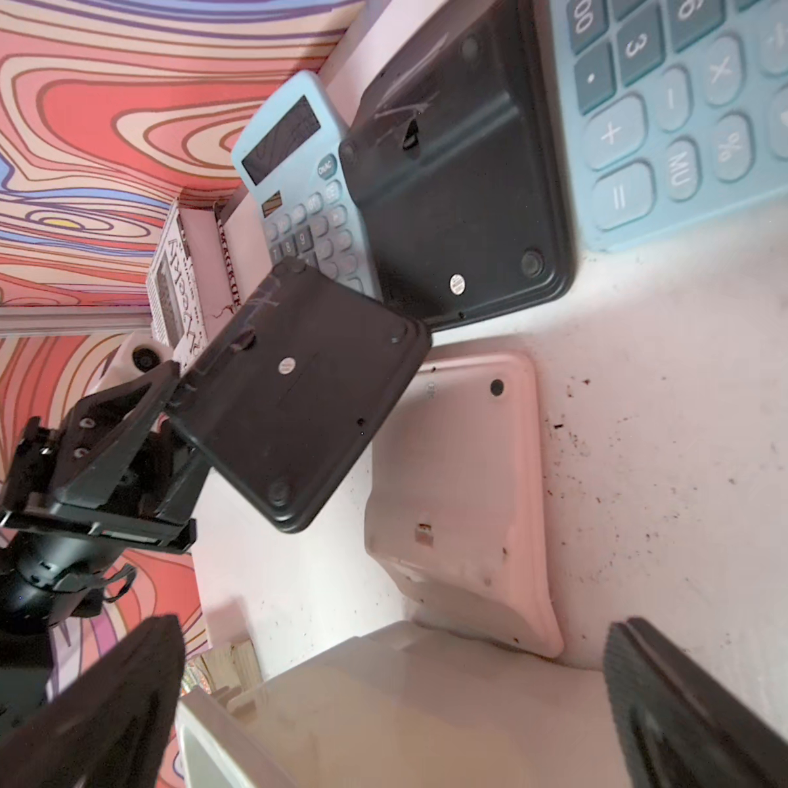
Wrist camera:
Q1. What depth would a depth sensor at the camera report for the top calculator at (723, 102)? Tell me briefly.
A1. About 0.14 metres.

Q2. What depth would a depth sensor at the camera report for the pale blue calculator at (285, 154)? Tell me briefly.
A2. About 0.31 metres.

Q3. Distance and direction, both horizontal and vertical, from the gripper's aim to the top calculator at (723, 102)? Tell me briefly.
A3. Correction is 0.10 metres to the right and 0.10 metres up.

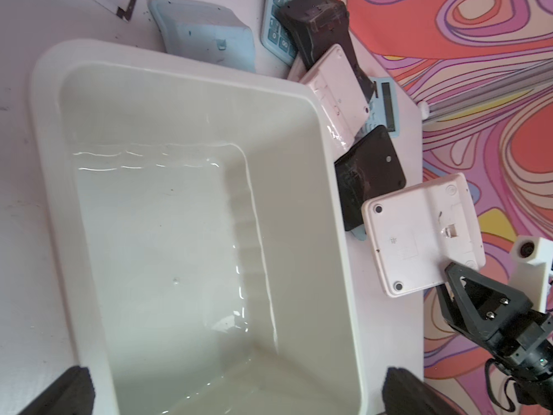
Q4. What depth would a depth sensor at the camera report for the calculator at (277, 36)? Tell me briefly.
A4. About 0.41 metres.

Q5. Distance and direction, both horizontal and vertical, from the gripper's aim to the calculator at (277, 36)? Tell me briefly.
A5. Correction is 0.04 metres to the right and 0.14 metres up.

